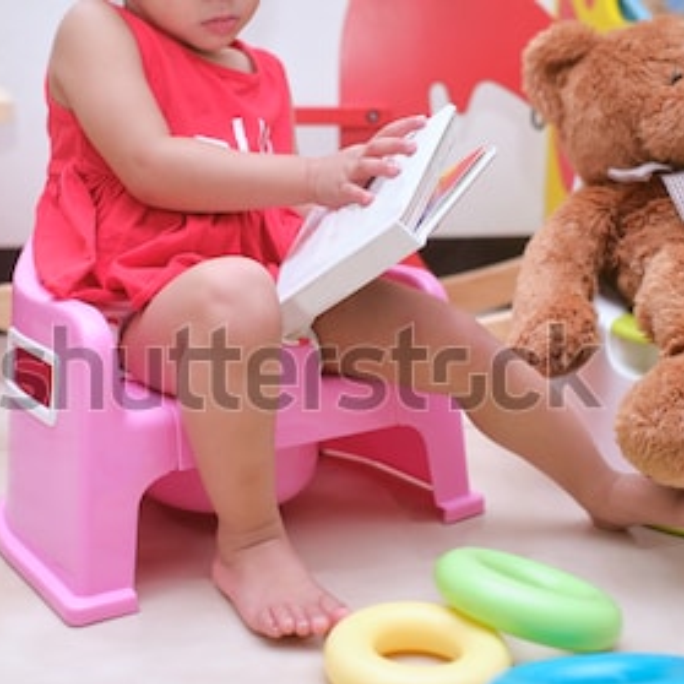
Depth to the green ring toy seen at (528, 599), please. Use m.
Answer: 1.21 metres.
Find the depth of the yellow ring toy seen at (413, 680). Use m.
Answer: 1.16 metres.
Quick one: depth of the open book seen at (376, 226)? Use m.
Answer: 1.23 metres.
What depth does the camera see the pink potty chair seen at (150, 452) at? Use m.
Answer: 1.34 metres.
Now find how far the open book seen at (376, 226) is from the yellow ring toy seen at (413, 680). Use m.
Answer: 0.34 metres.
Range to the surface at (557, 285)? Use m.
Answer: 1.54 metres.
